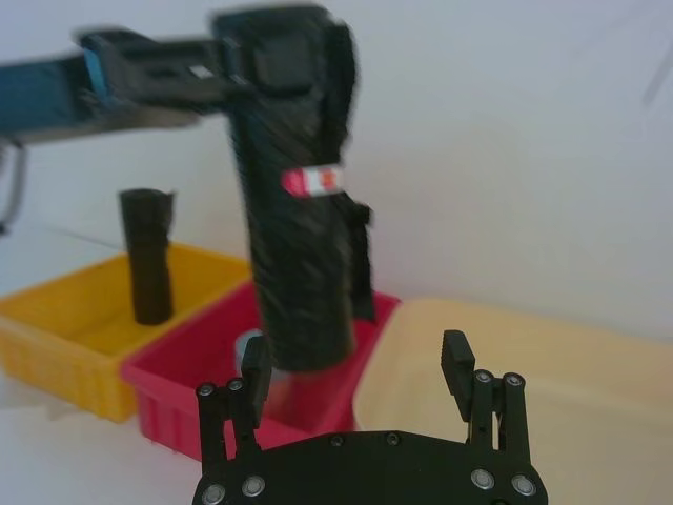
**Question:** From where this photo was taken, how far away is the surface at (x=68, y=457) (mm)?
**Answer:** About 321 millimeters from the camera.

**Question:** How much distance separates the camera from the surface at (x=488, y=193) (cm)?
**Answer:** Its depth is about 46.8 centimeters.

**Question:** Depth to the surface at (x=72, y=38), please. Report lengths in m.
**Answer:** Estimated at 0.578 meters.

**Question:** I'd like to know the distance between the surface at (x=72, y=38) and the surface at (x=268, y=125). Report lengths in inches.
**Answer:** 21.8 inches

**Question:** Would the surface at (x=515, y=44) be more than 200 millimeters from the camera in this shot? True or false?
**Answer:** true

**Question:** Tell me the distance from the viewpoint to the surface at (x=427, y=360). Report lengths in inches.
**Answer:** That's 17.8 inches.

